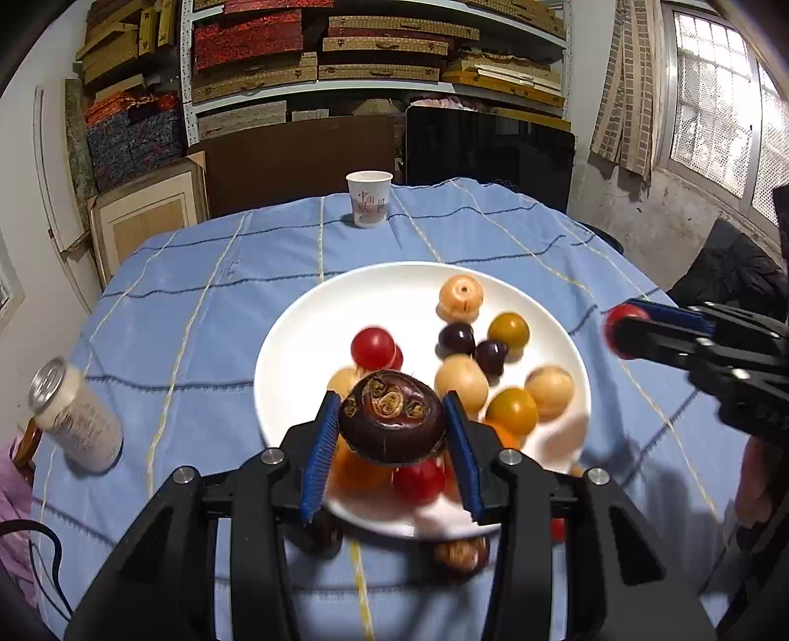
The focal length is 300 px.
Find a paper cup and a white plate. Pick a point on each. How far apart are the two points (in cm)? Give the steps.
Paper cup: pixel (369, 198), depth ≈ 43.4 cm
White plate: pixel (306, 316), depth ≈ 26.1 cm
Difference across the image ≈ 18.9 cm
Depth difference = 43.4 - 26.1 = 17.3 cm
Distance = √(difference across the image² + depth difference²) = √(18.9² + 17.3²) = 25.6 cm
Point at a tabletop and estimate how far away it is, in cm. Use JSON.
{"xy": [197, 321], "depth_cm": 29.4}
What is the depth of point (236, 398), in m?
0.225
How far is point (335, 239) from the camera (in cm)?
44.3
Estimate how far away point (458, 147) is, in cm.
114.6
